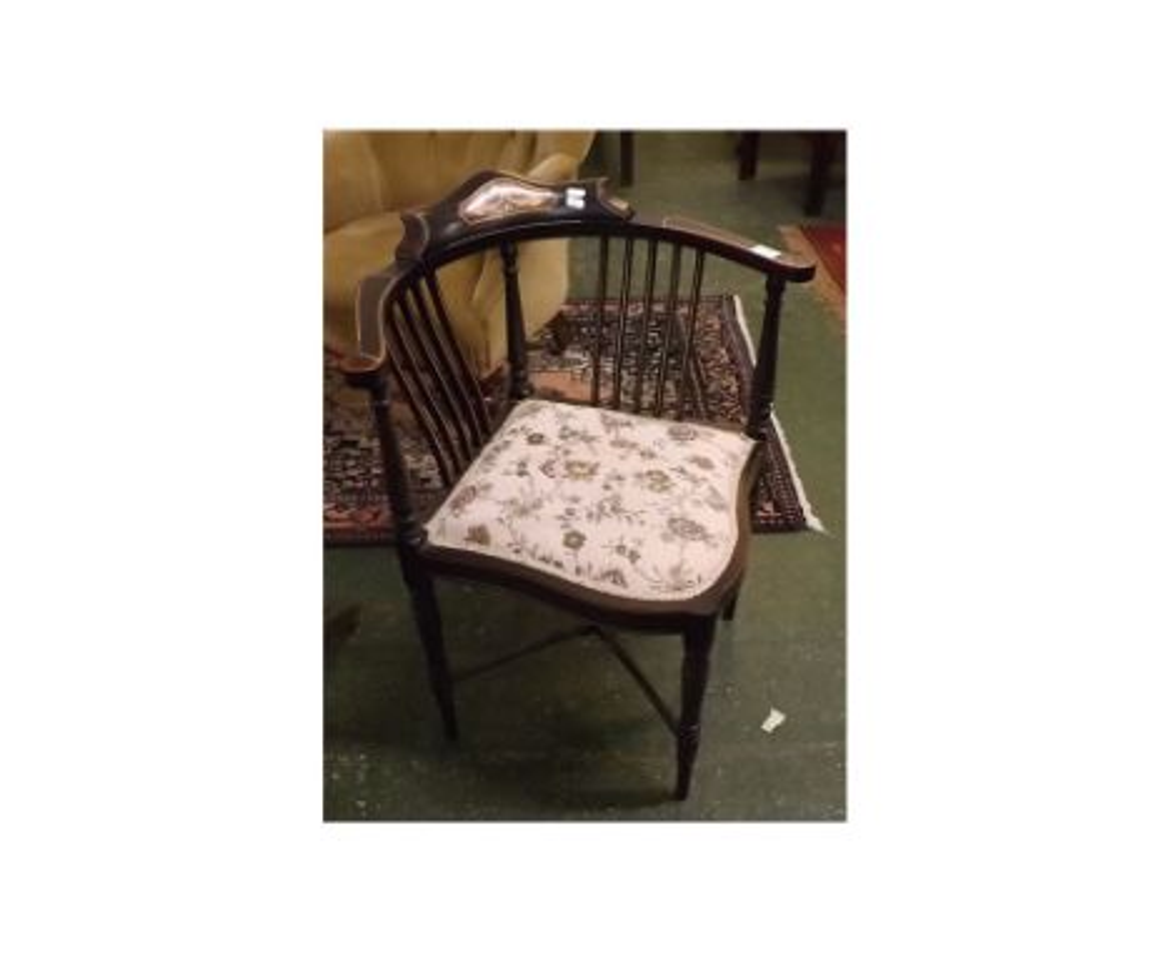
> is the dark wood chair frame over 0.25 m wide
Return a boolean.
True
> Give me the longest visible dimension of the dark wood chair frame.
0.86 m
